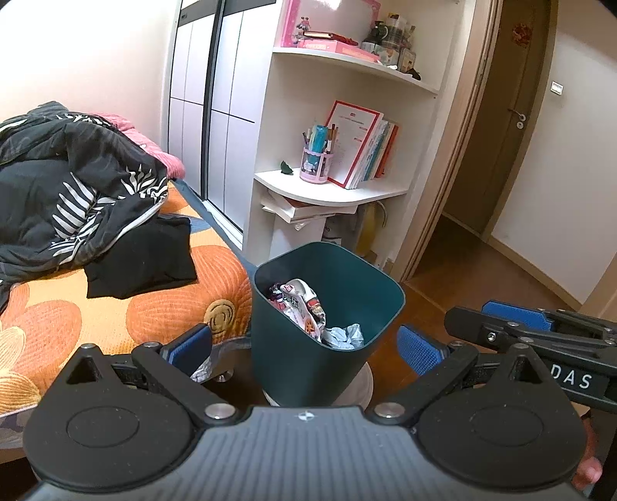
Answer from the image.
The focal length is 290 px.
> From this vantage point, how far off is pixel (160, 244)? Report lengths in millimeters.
Depth: 488 mm.
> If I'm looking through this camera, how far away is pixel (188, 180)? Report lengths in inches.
About 54.8 in from the camera.
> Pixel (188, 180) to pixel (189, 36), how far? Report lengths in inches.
Best guess: 30.4 in.
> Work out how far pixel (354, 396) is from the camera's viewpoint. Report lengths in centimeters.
60.1 cm or so.
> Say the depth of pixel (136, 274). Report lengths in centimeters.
Close to 44.1 cm.
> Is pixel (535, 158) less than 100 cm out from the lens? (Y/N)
N
